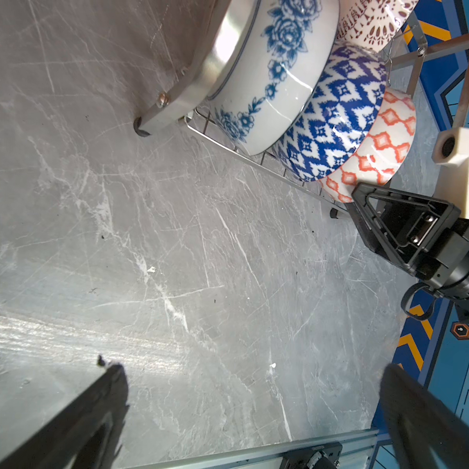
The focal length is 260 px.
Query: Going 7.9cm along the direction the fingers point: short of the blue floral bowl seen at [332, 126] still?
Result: Yes
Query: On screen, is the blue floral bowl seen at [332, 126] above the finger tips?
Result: Yes.
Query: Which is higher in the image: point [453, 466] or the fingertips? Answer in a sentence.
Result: In the image, the fingertips appear higher than point [453, 466].
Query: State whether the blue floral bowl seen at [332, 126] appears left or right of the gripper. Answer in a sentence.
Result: From the hand's current position, the blue floral bowl seen at [332, 126] is to the right.
